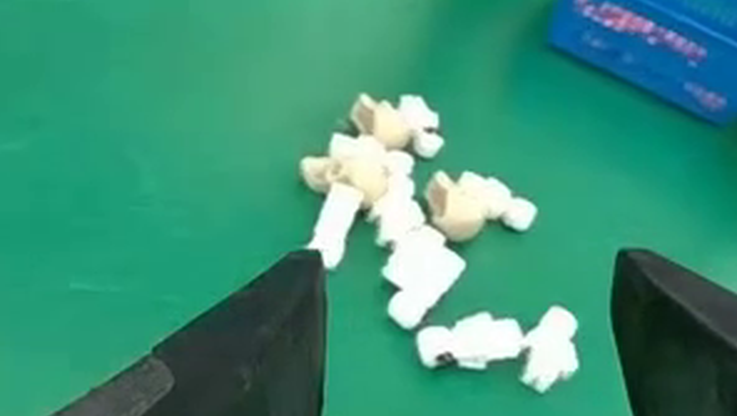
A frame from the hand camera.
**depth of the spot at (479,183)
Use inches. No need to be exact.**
about 14 in

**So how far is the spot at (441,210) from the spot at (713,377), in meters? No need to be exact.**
about 0.26 m

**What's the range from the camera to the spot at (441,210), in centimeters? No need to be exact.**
about 34 cm

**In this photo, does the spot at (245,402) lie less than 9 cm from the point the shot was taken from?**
yes

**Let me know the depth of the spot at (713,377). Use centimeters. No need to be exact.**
about 8 cm

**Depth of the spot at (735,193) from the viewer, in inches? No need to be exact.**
about 19 in

